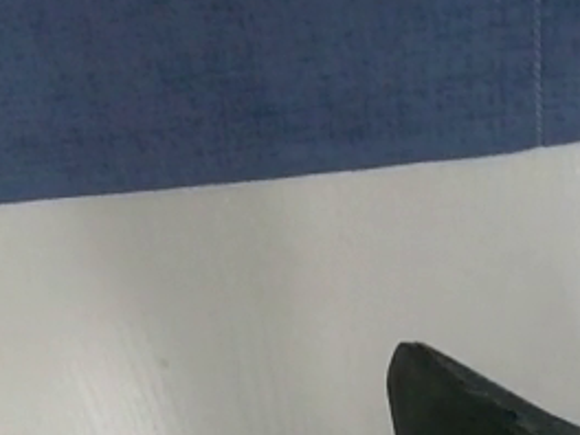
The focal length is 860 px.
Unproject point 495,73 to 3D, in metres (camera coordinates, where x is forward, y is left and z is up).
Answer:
(0.253, -0.056, 0.040)

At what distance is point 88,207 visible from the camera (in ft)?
0.981

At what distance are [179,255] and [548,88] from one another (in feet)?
0.432

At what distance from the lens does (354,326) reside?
0.311m

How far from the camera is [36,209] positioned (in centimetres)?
30.2

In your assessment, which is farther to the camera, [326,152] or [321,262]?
[321,262]

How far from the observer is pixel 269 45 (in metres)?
0.257

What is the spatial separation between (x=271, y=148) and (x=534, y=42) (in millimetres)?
81

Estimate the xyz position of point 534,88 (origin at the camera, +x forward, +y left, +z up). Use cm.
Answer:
(25.3, -6.7, 3.6)

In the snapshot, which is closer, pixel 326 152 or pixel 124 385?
pixel 326 152

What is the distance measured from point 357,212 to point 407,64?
0.173 ft

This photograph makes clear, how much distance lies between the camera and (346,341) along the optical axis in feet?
1.034

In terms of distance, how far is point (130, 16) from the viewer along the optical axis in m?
0.257

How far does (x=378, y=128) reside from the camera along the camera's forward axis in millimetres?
266

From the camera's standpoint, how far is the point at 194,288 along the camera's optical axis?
12.29 inches

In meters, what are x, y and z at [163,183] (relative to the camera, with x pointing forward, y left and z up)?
(0.286, 0.042, 0.011)

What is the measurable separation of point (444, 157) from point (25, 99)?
0.135 m

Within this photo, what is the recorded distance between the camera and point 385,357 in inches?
12.45

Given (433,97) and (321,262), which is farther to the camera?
(321,262)

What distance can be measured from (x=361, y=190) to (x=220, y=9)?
0.238 feet

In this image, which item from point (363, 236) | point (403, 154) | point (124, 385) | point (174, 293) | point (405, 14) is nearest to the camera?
point (405, 14)

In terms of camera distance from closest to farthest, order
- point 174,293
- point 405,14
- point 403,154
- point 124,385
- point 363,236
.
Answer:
point 405,14, point 403,154, point 363,236, point 174,293, point 124,385

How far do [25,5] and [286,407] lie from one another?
0.179 metres
